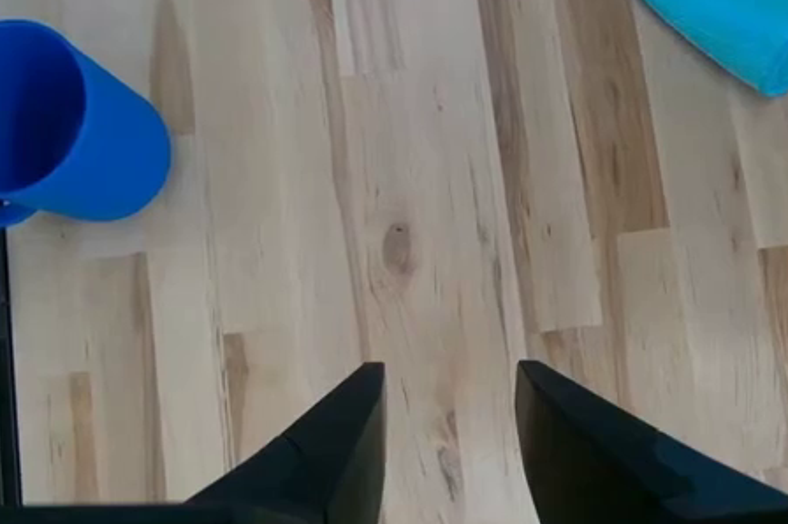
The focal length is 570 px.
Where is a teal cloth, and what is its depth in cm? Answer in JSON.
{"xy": [780, 25], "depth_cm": 31.0}
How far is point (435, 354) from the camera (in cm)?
33.0
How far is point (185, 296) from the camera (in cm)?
34.8
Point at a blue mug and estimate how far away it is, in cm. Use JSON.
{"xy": [50, 118], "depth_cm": 33.4}
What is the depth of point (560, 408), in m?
0.082
